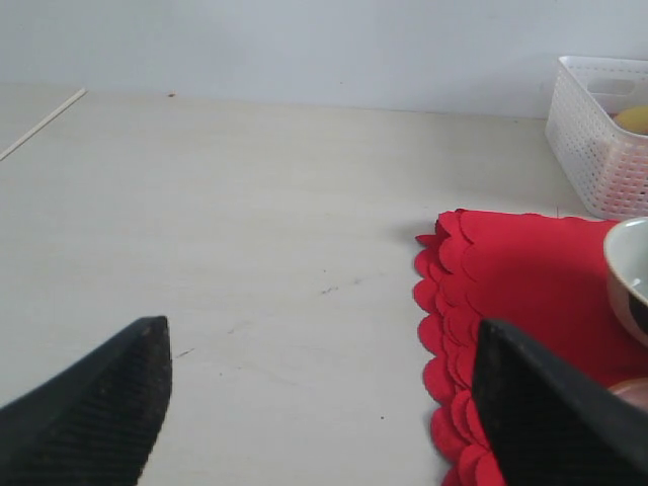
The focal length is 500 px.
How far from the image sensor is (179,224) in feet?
1.380

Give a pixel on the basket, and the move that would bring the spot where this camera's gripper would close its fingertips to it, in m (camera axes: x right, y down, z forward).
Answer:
[602, 137], offset (0.231, -0.101, 0.297)

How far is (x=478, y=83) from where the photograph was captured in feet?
1.984

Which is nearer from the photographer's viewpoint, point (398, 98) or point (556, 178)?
point (556, 178)

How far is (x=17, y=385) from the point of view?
0.954 feet

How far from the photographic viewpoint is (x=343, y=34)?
1.919 feet

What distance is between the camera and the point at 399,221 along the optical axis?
1.425 feet

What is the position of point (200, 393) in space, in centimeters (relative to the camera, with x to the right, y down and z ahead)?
(-7.0, 9.9, 28.8)

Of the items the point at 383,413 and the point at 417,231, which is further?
the point at 417,231

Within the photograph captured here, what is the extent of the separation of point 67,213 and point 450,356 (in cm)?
33.3

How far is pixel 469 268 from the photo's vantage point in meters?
0.371

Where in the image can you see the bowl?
[630,274]

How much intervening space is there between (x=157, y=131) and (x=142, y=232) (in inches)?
7.64

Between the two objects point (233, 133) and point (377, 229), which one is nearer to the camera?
point (377, 229)

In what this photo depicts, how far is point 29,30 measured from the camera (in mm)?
621

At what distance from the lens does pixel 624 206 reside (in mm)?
430

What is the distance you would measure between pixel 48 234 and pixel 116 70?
0.311m

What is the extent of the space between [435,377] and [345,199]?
0.663ft

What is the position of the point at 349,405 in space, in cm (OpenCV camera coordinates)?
(1.6, 10.5, 28.4)
